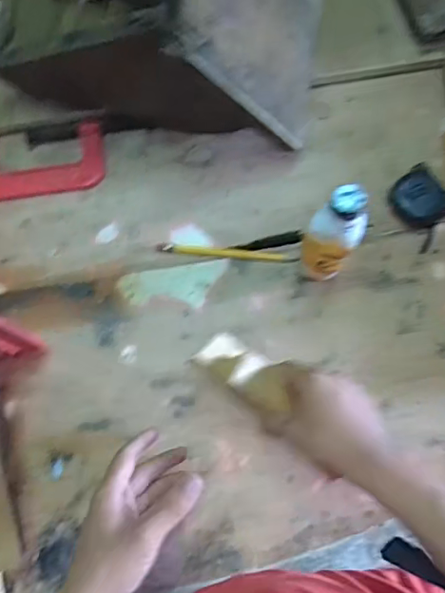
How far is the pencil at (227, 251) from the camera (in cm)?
68.5
